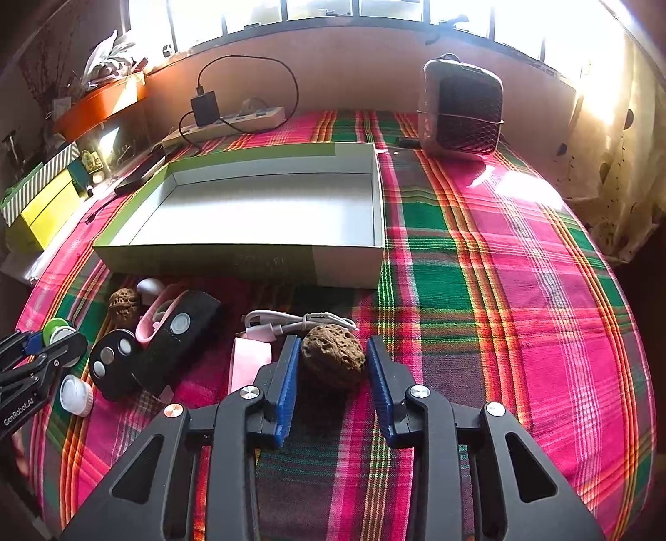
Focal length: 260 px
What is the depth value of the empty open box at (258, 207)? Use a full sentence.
The empty open box at (258, 207) appears at a camera distance of 0.215 m.

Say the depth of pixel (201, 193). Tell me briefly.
Pixel (201, 193) appears at a camera distance of 0.243 m.

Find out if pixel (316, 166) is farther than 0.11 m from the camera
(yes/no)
yes

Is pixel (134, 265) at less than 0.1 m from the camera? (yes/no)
no

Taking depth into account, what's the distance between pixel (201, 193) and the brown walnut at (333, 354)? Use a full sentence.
The segment joining pixel (201, 193) and the brown walnut at (333, 354) has a length of 0.235 m.

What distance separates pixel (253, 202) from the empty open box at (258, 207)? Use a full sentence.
The actual distance between pixel (253, 202) and the empty open box at (258, 207) is close to 0.012 m.

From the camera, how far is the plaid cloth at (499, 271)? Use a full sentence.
In camera coordinates, the plaid cloth at (499, 271) has a depth of 0.160 m.

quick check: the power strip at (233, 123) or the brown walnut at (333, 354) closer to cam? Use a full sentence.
From the camera's viewpoint, the closer of the power strip at (233, 123) and the brown walnut at (333, 354) is the brown walnut.

